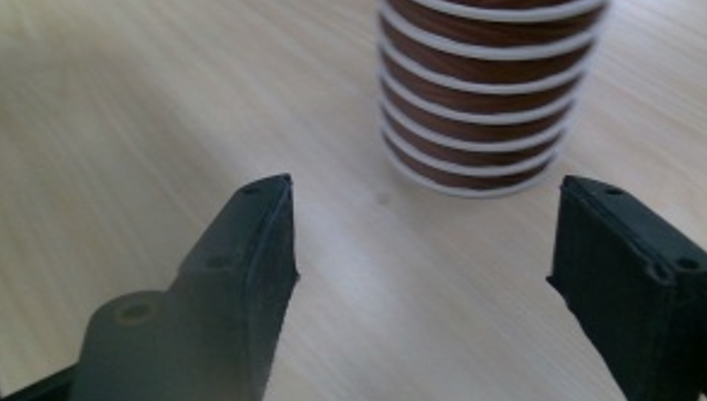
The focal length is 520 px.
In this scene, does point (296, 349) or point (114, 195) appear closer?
point (296, 349)

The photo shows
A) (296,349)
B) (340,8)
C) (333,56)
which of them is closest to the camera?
(296,349)

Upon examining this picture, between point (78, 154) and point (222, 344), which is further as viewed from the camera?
point (78, 154)

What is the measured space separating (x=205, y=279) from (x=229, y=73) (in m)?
0.234

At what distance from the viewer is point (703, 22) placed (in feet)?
0.973

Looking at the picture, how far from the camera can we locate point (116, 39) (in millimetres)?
314

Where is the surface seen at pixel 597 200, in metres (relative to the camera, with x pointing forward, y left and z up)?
(0.091, -0.044, 0.000)

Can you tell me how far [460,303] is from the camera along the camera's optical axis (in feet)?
0.635

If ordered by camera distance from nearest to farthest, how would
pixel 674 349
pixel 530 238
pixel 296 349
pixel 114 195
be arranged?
pixel 674 349, pixel 296 349, pixel 530 238, pixel 114 195

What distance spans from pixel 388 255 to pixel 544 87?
8.6cm

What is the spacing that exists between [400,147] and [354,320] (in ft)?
0.252

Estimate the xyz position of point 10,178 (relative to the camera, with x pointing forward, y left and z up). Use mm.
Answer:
(247, 157, 10)

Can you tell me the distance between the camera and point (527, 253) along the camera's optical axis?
205mm

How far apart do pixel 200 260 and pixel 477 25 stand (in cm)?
12.4

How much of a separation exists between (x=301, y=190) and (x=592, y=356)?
0.433 ft

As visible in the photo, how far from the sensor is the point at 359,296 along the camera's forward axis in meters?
0.198

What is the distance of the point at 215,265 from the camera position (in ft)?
0.248

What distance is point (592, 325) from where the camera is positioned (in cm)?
9.2

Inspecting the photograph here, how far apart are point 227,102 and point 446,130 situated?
0.126 m

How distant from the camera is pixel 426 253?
20.8 centimetres

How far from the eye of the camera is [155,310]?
7.0cm

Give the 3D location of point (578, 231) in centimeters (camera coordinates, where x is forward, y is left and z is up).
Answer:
(9.6, -4.2, -0.6)

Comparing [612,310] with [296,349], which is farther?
[296,349]
